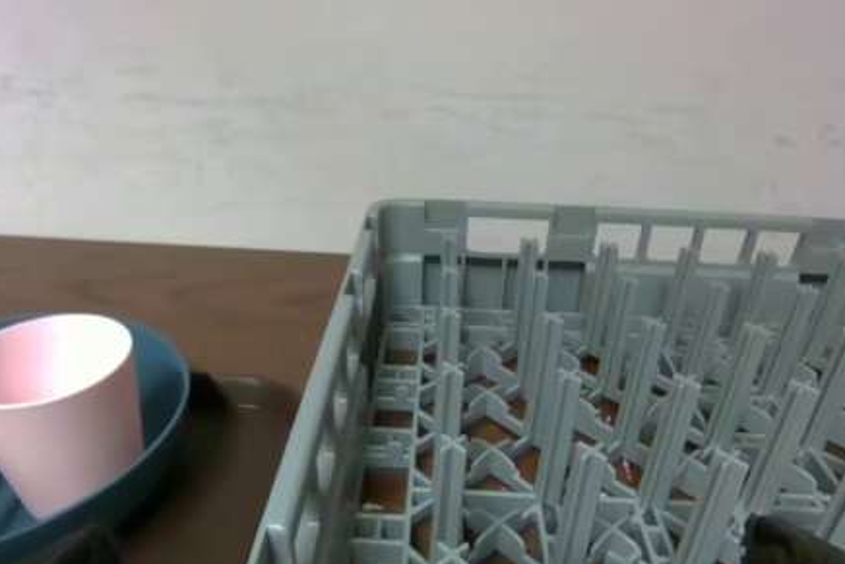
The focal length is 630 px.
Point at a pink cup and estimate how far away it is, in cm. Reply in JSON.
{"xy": [26, 406], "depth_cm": 25.2}
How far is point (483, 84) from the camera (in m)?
0.52
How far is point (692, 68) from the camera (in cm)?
50.5
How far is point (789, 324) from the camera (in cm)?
39.0
